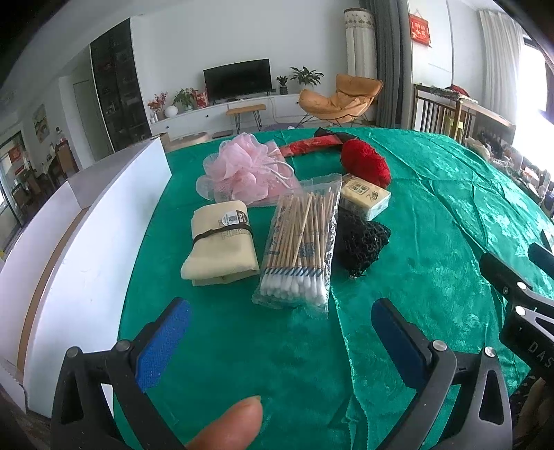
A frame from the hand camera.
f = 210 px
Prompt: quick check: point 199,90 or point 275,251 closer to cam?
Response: Point 275,251

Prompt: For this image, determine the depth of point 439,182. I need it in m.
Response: 0.311m

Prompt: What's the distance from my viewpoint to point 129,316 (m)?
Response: 0.174m

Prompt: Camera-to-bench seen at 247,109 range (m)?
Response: 2.212m

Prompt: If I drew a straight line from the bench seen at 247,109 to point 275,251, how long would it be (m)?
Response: 2.579m

